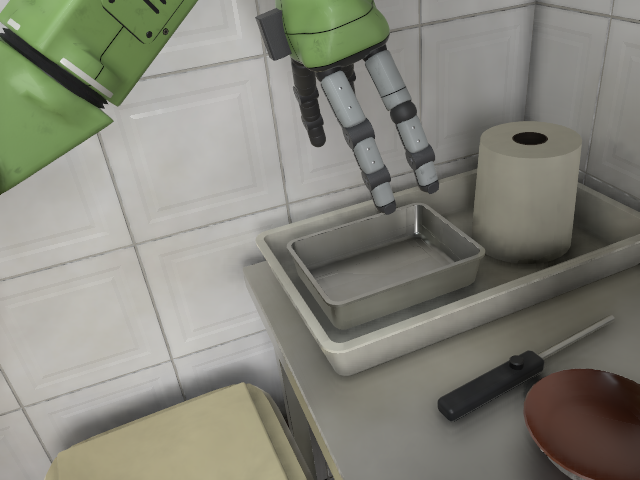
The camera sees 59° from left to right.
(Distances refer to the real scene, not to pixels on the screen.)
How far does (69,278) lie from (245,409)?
34.2 cm

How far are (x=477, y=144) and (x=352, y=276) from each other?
0.356 m

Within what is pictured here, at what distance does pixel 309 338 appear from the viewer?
29.37 inches

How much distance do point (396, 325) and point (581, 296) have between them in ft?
0.933

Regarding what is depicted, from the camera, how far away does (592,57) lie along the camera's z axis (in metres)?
0.829

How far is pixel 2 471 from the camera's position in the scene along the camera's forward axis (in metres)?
0.966

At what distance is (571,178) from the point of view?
30.51 inches

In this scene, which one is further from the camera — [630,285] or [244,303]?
[244,303]

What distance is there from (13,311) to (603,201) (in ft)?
2.940

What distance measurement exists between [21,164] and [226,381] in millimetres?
788

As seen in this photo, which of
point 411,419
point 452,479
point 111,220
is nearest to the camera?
point 452,479

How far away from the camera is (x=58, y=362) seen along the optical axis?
35.66 inches

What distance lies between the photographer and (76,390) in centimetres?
94.5

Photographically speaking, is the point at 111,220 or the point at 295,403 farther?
the point at 295,403

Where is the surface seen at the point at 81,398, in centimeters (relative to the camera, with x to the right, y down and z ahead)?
(-40.2, 26.7, 95.3)

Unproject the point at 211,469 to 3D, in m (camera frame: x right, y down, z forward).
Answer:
(-0.159, 0.335, 0.826)

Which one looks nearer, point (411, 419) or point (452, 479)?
point (452, 479)

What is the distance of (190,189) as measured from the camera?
84.7 centimetres

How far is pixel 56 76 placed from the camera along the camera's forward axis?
311 mm

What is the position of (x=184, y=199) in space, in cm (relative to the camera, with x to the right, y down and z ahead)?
(-20.4, -6.1, 85.1)

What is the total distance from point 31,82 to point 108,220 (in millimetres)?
544

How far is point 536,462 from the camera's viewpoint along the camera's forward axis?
1.831 feet

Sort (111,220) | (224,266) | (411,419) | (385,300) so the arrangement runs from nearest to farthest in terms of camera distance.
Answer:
1. (411,419)
2. (385,300)
3. (111,220)
4. (224,266)
